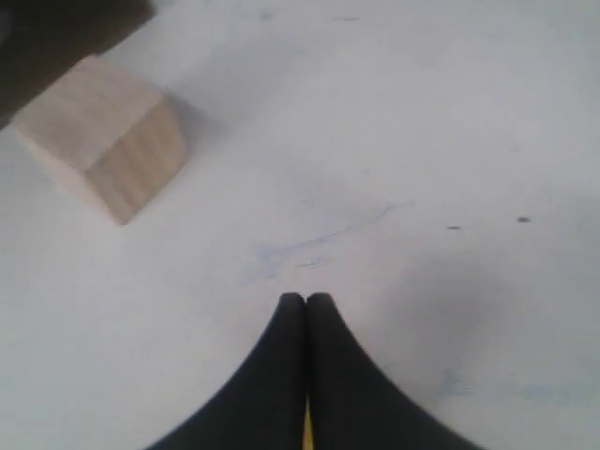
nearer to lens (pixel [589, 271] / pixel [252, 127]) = pixel [589, 271]
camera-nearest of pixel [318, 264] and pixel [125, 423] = pixel [125, 423]
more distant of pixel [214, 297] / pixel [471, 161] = pixel [471, 161]
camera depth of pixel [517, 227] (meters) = 0.272
